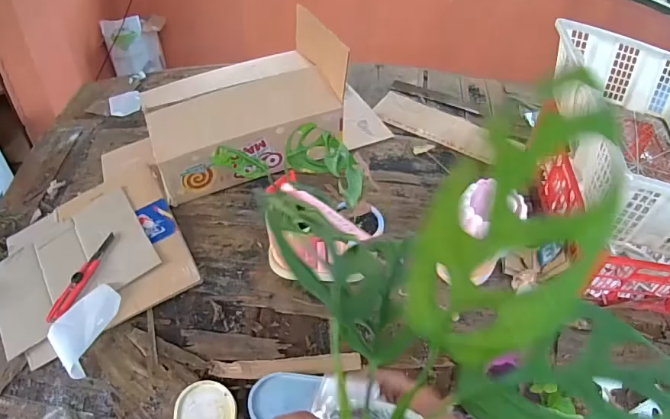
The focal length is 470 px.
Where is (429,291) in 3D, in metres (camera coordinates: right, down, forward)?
(0.045, 0.038, 0.217)

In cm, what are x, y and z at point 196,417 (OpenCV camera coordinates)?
(-19.1, 27.2, 56.7)

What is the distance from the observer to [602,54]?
0.818m

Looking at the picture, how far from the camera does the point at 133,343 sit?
64.8 centimetres

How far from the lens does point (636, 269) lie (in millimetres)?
673

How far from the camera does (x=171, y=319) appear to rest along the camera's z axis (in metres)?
0.691

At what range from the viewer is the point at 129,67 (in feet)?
6.558

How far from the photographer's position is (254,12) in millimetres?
2195

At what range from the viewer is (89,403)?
588 mm

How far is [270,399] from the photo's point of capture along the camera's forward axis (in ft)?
1.929

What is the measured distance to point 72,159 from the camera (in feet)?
3.121

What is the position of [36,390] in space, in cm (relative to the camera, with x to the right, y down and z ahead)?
(-48.4, 25.7, 59.7)
